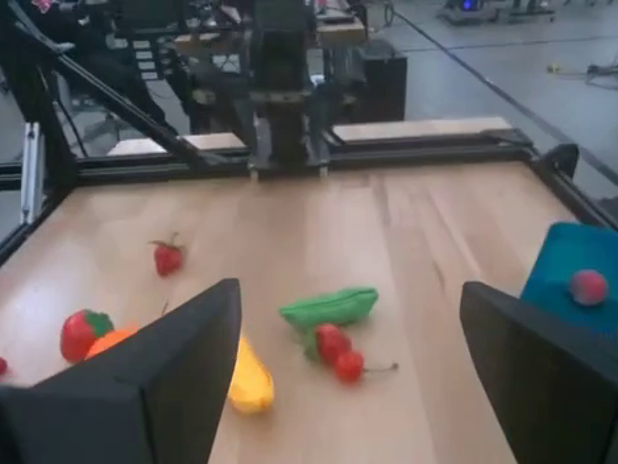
**Question:** Left or right: which way does the green pea pod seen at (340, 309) travel to reach the red fruit seen at (88, 324) in this shot?
**Answer:** left

**Question:** The gripper should steer clear of the green pea pod. Does that mean moving down or up in the image?
**Answer:** up

